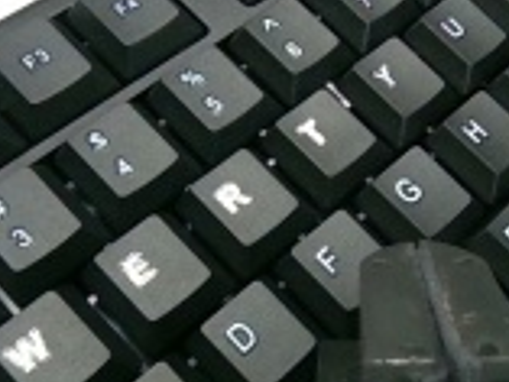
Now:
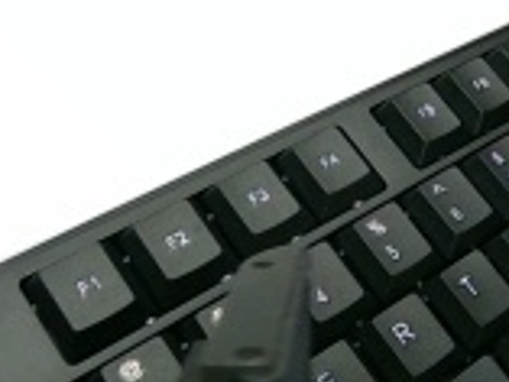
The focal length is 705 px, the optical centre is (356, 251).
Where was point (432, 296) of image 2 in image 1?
[267, 149]
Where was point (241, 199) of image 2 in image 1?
[16, 65]
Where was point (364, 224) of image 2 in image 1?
[177, 76]
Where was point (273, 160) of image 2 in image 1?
[61, 17]
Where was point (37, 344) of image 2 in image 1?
out of view
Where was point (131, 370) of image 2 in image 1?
out of view
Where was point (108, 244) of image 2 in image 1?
out of view
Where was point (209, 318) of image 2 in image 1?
out of view
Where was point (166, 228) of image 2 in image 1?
out of view
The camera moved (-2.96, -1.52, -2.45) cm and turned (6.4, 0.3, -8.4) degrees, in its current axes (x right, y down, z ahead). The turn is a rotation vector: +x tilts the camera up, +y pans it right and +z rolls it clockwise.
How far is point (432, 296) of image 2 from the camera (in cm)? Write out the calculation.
Match in image 1: (267, 149)
Lens distortion: small
Without the rotation = (267, 149) rotated by (-6.4, -0.3, 8.4) degrees = (274, 216)
Shift in x = 274 − 432 = -158 px
Pixels from centre = 274 − 356 = -82 px
Depth = (focal length × move right − pixels from centre × move ahead) ÷ shift = (705 × (-2.96) − (-82) × (-2.45)) ÷ (-158) = (-2086.8 − 200.9) ÷ (-158) = -2287.7 ÷ (-158) = 14.5 cm
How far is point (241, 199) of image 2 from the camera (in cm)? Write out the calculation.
Match in image 1: (16, 65)
Lens distortion: small
Without the rotation = (16, 65) rotated by (-6.4, -0.3, 8.4) degrees = (45, 100)
Shift in x = 45 − 241 = -196 px
Pixels from centre = 45 − 356 = -311 px
Depth = (focal length × move right − pixels from centre × move ahead) ÷ shift = (705 × (-2.96) − (-311) × (-2.45)) ÷ (-196) = (-2086.8 − 761.95) ÷ (-196) = -2848.75 ÷ (-196) = 14.5 cm
